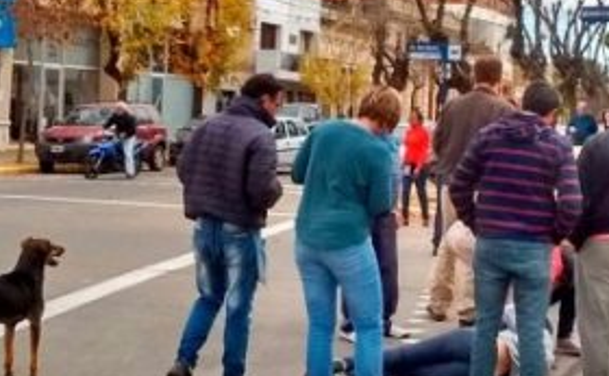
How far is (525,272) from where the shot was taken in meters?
6.57

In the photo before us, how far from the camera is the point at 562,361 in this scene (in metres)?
8.80

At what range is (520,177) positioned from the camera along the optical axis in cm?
658

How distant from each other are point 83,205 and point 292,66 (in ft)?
119

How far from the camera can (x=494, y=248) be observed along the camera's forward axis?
6.59 m

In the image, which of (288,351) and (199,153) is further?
(288,351)

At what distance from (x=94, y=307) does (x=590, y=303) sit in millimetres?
4976

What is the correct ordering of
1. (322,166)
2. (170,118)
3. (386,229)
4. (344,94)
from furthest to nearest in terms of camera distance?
(344,94) > (170,118) > (386,229) > (322,166)

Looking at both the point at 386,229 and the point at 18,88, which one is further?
the point at 18,88

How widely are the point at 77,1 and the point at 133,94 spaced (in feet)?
34.4

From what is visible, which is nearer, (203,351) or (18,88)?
(203,351)

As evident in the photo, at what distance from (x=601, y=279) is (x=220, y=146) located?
2167mm

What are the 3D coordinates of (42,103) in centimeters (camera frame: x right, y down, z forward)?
(-736, -239, 3674)

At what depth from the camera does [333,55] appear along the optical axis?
189ft

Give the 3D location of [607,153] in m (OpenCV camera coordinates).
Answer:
(1.61, -0.18, 6.80)

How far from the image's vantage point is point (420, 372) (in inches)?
310

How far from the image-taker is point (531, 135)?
6638mm

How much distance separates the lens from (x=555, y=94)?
687 cm

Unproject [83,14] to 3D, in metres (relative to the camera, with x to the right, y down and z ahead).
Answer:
(-5.63, -4.45, 33.20)

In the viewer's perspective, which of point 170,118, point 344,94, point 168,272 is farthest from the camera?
point 344,94

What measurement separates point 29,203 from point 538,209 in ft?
47.1

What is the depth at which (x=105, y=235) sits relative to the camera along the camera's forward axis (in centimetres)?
1572

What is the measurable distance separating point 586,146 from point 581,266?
2.11ft
